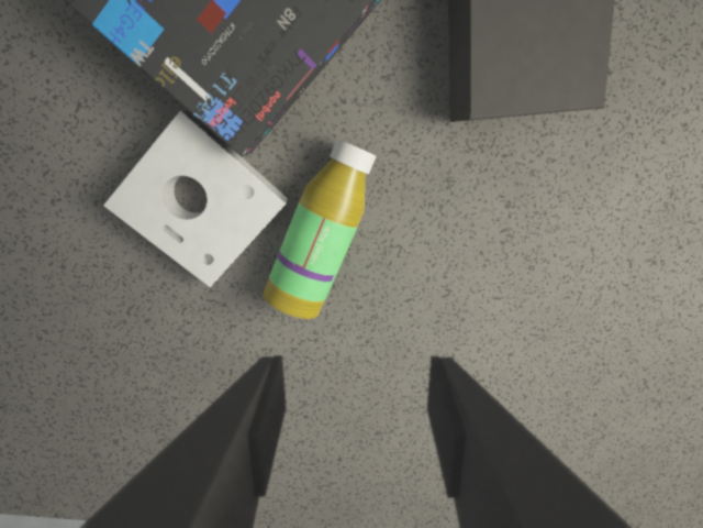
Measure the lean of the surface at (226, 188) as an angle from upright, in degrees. Approx. 90°.
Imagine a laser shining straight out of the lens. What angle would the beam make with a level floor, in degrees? Approx. 72°.
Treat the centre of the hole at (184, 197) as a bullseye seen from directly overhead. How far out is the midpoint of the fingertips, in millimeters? Approx. 103 mm.
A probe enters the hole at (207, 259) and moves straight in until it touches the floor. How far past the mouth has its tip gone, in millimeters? Approx. 8 mm.
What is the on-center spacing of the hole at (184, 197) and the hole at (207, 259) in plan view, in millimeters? Approx. 46 mm.
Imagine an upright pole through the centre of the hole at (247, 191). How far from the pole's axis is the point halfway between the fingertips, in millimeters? Approx. 63 mm.
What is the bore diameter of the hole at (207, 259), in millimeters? Approx. 9 mm.
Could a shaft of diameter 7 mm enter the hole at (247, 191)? Yes.
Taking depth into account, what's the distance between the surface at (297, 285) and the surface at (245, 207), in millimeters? Approx. 67 mm.
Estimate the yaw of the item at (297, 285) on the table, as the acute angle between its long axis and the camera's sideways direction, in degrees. Approx. 66°.
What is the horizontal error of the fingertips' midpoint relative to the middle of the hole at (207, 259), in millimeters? Approx. 92 mm.
